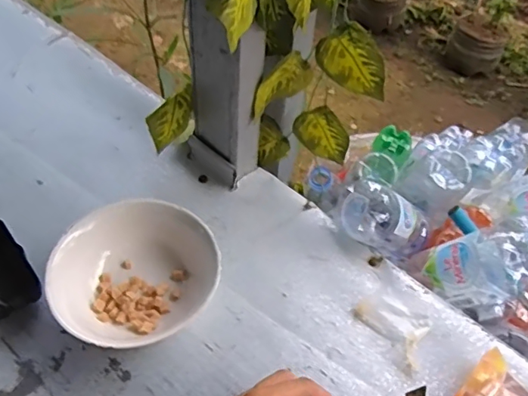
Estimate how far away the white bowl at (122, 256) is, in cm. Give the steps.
Opposite edges: (44, 273), (220, 273)
Real size ≈ 17.1 cm
Size in pixels = 220 − 44 = 176 px
Focal length ≈ 510 px
Depth = focal length × real size / size in pixels = 510 × 17.1 / 176 = 49.6 cm
